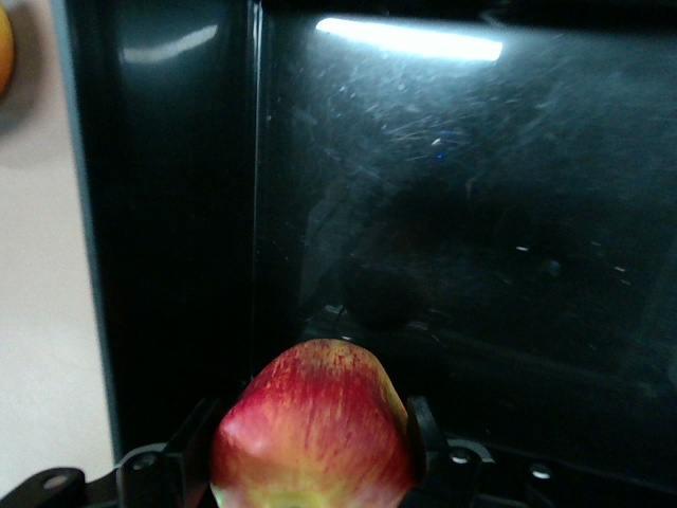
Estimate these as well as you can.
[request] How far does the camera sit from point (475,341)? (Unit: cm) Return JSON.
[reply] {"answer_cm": 20.9}
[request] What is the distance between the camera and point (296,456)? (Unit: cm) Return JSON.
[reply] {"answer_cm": 11.8}
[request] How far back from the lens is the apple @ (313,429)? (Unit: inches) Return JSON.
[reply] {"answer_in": 4.8}
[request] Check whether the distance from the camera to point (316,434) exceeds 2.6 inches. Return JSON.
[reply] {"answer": true}
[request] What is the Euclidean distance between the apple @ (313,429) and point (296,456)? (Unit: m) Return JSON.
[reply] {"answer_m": 0.009}
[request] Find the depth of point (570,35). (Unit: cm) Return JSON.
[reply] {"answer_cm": 16.0}
